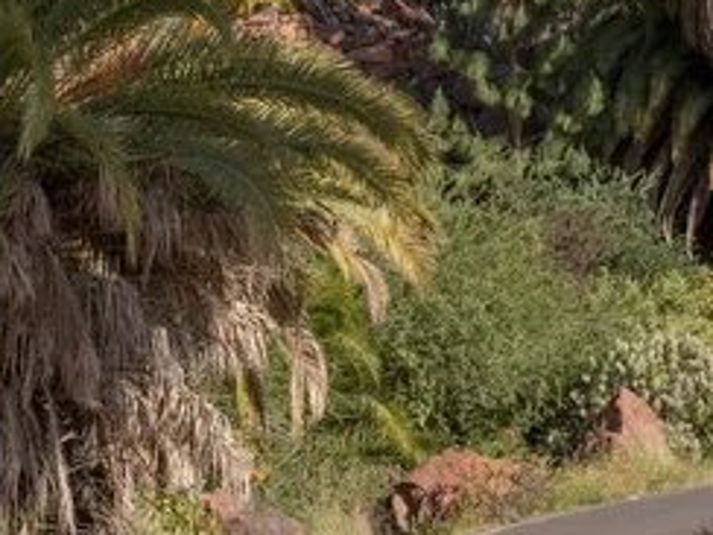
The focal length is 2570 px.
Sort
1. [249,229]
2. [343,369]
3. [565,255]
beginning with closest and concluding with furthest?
[249,229] → [343,369] → [565,255]

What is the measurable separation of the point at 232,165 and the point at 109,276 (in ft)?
5.50

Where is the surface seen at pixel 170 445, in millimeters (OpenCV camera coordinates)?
(-1553, 1492, 21647)

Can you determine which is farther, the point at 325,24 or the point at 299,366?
the point at 325,24

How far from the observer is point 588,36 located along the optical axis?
4418 cm

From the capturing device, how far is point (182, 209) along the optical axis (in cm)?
2113

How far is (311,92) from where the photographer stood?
69.8 ft

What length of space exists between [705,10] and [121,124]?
68.0ft

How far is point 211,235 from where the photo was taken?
69.9ft

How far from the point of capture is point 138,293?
2130 centimetres

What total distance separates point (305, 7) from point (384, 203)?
2841 cm

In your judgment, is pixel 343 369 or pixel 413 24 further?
pixel 413 24

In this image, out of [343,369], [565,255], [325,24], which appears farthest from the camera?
[325,24]

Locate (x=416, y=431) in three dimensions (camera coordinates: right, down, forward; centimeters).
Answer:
(74, 202, 3176)

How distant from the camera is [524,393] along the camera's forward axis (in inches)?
1337

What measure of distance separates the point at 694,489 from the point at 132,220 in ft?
46.1

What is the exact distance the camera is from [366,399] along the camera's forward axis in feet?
96.2

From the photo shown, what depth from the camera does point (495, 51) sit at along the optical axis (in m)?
45.8

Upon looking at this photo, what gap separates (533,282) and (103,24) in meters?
15.4

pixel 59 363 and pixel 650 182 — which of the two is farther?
pixel 650 182

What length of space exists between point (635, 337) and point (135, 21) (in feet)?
54.9

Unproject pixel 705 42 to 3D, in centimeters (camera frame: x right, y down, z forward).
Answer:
(554, -357, 4065)

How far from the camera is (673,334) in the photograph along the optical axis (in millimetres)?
35612
